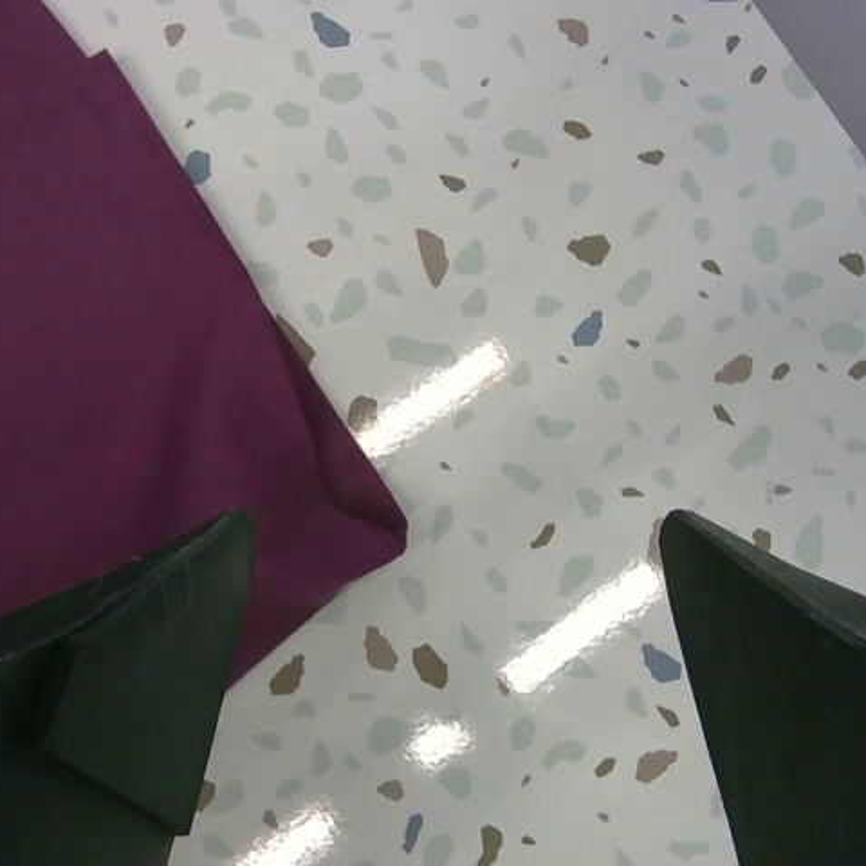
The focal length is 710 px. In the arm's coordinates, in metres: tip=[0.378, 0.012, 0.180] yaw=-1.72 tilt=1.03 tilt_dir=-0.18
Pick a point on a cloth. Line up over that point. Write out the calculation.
Cloth: at (91, 388)
Going straight down, the gripper lands at: (437, 540)
Offset right in the image ~ -0.149 m
Offset up in the image ~ 0.063 m
Image right, in the arm's axes = (cos(yaw), sin(yaw)) = (cos(-1.72), sin(-1.72)) = (-0.149, -0.989)
Image up, in the arm's axes = (-sin(yaw), cos(yaw)) = (0.989, -0.149)
Move = offset right * image right + offset up * image up = -0.149 * (-0.149, -0.989) + 0.063 * (0.989, -0.149) = (0.085, 0.138) m
Target = tip + move = (0.378, 0.012) + (0.085, 0.138) = (0.463, 0.150) m
Distance to move = sqrt(0.085**2 + 0.138**2) = 0.162 m
Lined up before the move (within 0.02 m)? 0.162 >= 0.02, so no
